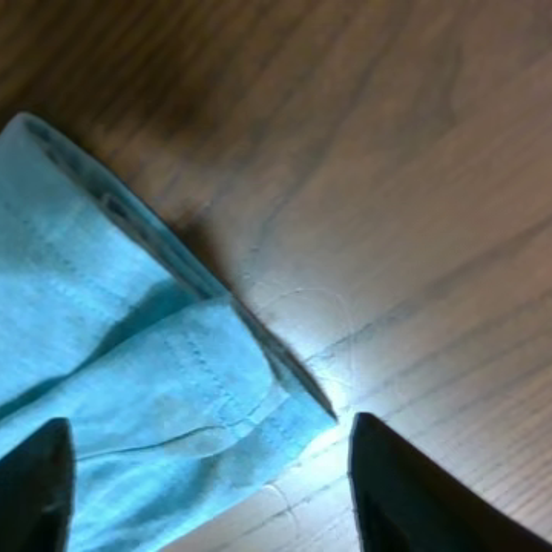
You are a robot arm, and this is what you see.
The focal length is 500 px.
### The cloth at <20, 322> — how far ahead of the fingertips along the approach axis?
0.061 m

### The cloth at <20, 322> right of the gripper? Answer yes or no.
No

